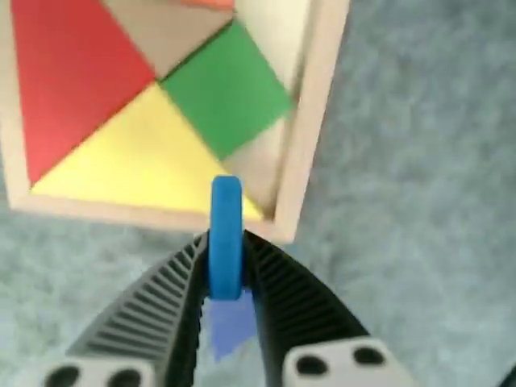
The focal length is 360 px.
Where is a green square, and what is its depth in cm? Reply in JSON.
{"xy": [225, 92], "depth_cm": 13.8}
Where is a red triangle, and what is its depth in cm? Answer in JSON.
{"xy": [68, 72], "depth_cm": 13.6}
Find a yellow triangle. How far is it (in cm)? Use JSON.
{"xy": [133, 160], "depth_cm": 14.9}
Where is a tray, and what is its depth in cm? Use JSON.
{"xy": [314, 112], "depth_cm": 14.1}
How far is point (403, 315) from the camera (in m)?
0.188
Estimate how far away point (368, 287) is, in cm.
18.2
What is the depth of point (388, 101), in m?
0.148
